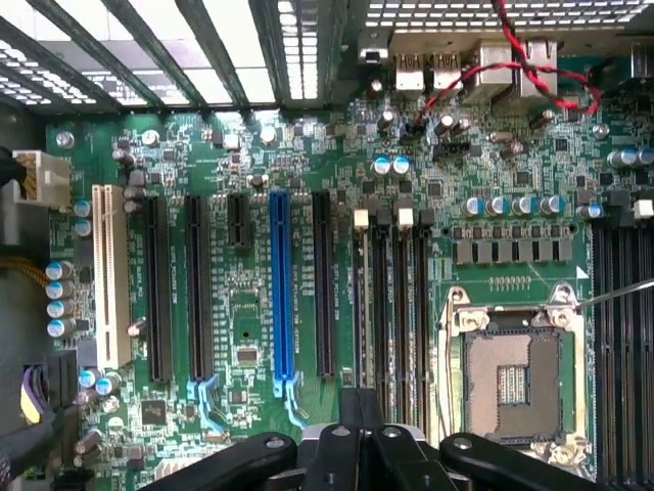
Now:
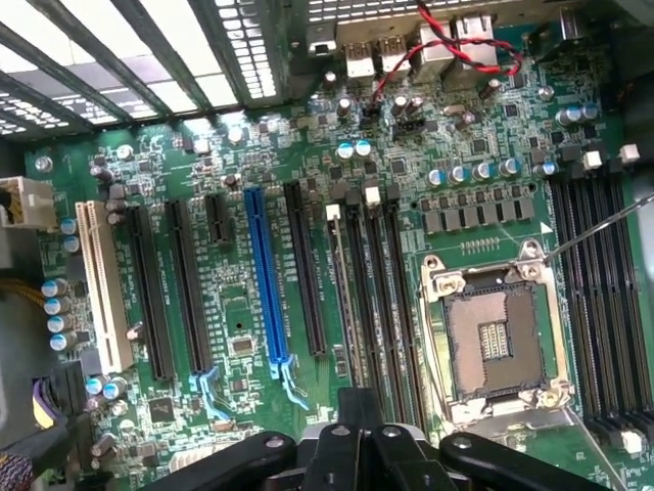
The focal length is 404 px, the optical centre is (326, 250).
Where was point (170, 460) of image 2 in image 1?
[156, 466]
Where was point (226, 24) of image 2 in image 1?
[282, 18]
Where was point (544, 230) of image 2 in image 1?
[579, 276]
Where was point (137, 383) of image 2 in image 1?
[132, 380]
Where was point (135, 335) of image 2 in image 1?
[136, 331]
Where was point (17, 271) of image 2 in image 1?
[24, 250]
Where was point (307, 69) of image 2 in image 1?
[352, 74]
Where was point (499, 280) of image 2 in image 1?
[525, 322]
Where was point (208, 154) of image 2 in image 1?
[237, 151]
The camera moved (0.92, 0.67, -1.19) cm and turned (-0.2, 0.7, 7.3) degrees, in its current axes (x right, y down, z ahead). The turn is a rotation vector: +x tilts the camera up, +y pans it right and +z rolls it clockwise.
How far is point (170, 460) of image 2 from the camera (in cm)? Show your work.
In image 1: (156, 466)
Lens distortion: small
With the camera's turn undone = (156, 466) rotated by (0.2, -0.7, -7.3) degrees = (179, 485)
Disparity in y = 485 - 460 = 25 px
Pixels from centre = 485 - 250 = 235 px
Depth = (focal length × move down - pixels from centre × move ahead) / disparity = (404 × 0.67 - 235 × (-1.19)) / 25 = (270.68 - (-279.65)) / 25 = 550.33 / 25 = 22.0 cm
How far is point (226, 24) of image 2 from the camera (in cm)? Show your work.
In image 1: (282, 18)
Lens distortion: small
With the camera's turn undone = (282, 18) rotated by (0.2, -0.7, -7.3) degrees = (248, 24)
Disparity in x = 248 - 226 = 22 px
Pixels from centre = 248 - 326 = -78 px
Depth = (focal length × move right - pixels from centre × move ahead) / disparity = (404 × 0.92 - (-78) × (-1.19)) / 22 = (371.68 - 92.82) / 22 = 278.86 / 22 = 12.7 cm
